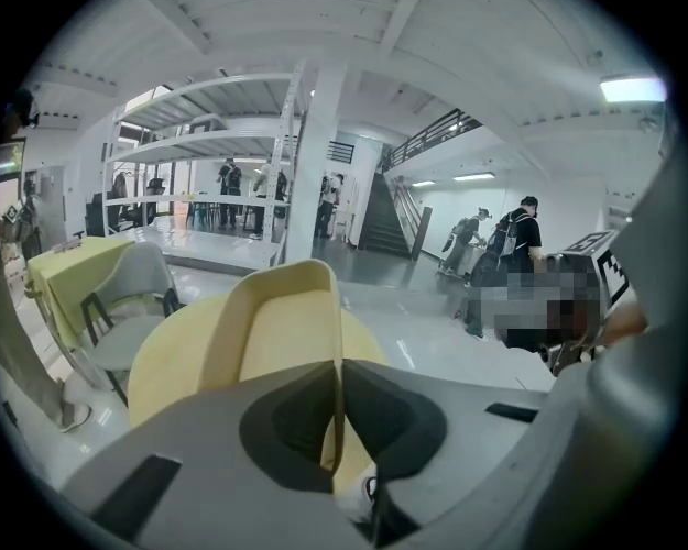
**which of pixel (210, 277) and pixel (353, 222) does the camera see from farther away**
Pixel (353, 222)

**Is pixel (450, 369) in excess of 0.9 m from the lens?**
Yes

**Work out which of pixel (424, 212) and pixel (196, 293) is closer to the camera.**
Pixel (196, 293)

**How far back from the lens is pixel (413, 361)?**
Approximately 1.26 m

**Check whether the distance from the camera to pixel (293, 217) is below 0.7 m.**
No

